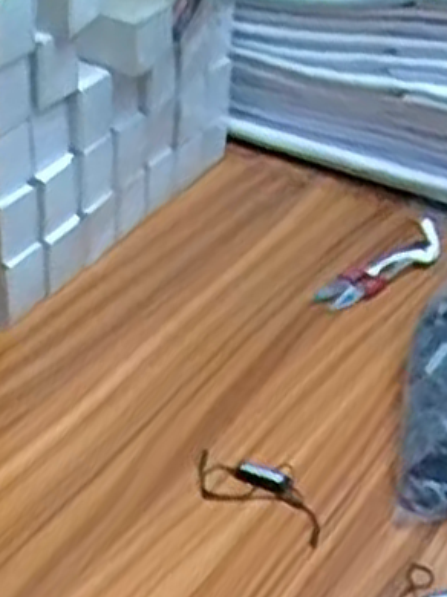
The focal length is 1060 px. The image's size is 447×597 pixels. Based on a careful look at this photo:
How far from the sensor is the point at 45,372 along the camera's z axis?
0.62 metres

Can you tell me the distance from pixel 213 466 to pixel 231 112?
0.37 m

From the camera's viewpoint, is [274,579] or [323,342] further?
[323,342]

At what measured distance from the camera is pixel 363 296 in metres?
0.70

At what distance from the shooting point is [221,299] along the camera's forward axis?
2.291 feet

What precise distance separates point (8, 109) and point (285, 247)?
24.9 centimetres

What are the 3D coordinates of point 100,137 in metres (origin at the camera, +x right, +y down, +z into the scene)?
(-0.081, -0.106, 0.683)

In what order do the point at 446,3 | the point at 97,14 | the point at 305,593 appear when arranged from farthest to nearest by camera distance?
the point at 446,3 > the point at 97,14 > the point at 305,593

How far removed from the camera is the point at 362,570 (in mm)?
526

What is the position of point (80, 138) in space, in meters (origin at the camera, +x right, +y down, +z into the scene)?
(-0.091, -0.102, 0.665)

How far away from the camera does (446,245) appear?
76.8cm

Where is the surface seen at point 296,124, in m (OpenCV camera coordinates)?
(0.058, -0.138, 0.836)

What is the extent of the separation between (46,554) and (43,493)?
0.04m

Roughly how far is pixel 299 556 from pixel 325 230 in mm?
308

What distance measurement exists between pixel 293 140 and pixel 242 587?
0.42m

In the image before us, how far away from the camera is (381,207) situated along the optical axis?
0.80 m

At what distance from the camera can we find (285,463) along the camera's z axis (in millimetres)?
569

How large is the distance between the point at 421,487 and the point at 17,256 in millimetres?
267

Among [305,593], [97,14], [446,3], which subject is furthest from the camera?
[446,3]

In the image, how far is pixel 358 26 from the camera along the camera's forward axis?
76.3 cm

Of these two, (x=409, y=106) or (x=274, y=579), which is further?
(x=409, y=106)

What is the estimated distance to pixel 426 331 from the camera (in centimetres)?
62.9

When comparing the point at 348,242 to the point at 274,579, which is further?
the point at 348,242
